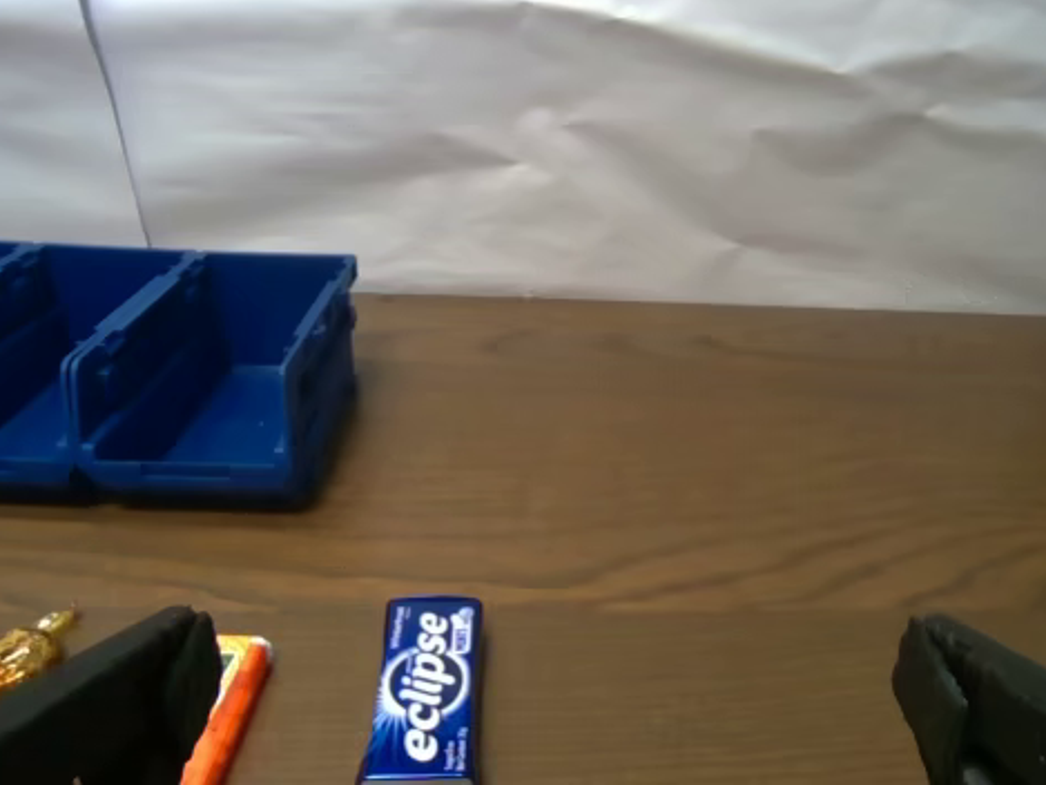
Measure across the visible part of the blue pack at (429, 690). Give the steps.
Physical span ≈ 3.6 cm
Edges: (378, 689), (480, 692)
Span in the image = √((480 - 378)² + (692 - 689)²) = 102 px
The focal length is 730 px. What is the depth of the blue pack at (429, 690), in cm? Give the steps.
Distance from the camera = focal length × physical span / span in the image = 730 × 3.6 / 102 = 25.8 cm
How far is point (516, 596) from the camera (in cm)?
33.3
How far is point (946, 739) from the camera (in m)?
0.081
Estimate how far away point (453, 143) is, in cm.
54.4
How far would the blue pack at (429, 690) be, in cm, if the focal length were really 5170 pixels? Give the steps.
Distance from the camera = focal length × physical span / span in the image = 5170 × 3.6 / 102 = 182.5 cm
